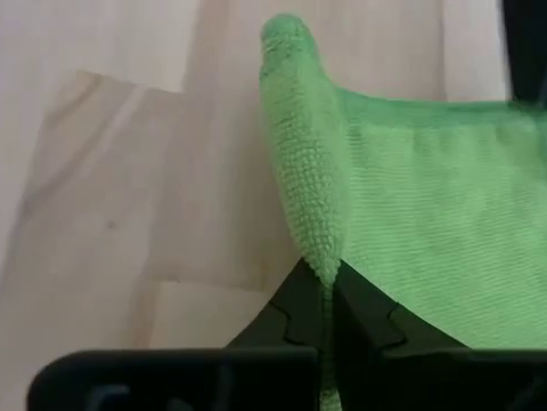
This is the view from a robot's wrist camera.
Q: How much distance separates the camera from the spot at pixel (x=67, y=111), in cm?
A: 14.6 cm
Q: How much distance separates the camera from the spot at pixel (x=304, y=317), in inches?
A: 2.7 in
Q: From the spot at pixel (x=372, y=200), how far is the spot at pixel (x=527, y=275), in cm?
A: 9.1 cm
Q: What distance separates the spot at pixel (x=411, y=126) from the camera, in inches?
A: 7.2 in
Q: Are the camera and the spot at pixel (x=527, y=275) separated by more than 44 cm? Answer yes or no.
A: no
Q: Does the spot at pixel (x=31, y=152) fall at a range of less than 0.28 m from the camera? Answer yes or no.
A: yes
